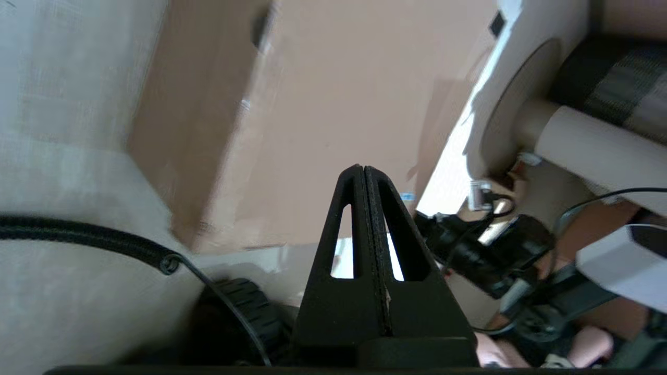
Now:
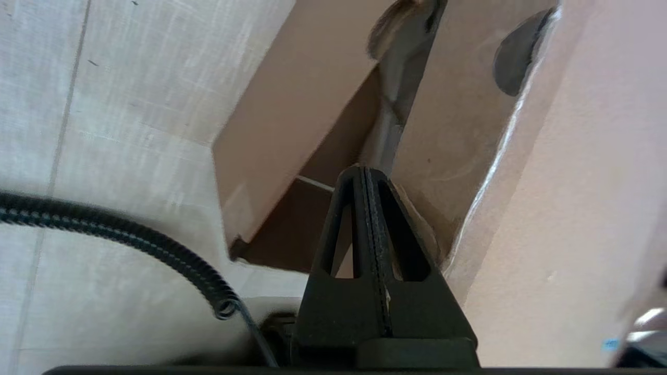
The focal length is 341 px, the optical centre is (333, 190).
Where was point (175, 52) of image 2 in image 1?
[60, 46]
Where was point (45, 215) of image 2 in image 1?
out of view
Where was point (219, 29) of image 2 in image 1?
[99, 20]
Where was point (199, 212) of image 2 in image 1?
[115, 199]
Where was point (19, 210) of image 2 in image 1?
out of view
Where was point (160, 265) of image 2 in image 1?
[85, 261]
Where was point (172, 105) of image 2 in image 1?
[67, 97]
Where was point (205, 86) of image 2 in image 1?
[97, 75]
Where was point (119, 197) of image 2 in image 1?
[27, 197]
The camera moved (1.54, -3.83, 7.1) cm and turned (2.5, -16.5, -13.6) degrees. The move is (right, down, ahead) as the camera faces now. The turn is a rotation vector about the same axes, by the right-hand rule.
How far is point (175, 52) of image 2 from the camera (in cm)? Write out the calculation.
Match in image 1: (60, 46)
Lens distortion: small
Without the rotation = (60, 46) rotated by (-2.5, 16.5, 13.6) degrees = (227, 43)
Parallax in x = 227 - 175 = 52 px
Pixels from centre = 227 - 333 = -106 px
Depth = (focal length · move right - pixels from centre · move ahead) / parallax = (341 · 1.54 - (-106) · 7.1) / 52 = (525.14 - (-752.6)) / 52 = 1277.74 / 52 = 24.6 cm
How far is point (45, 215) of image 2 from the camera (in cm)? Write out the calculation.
Match in image 1: out of view, so can't triangulate
Depth by eye ≈ 26.4 cm
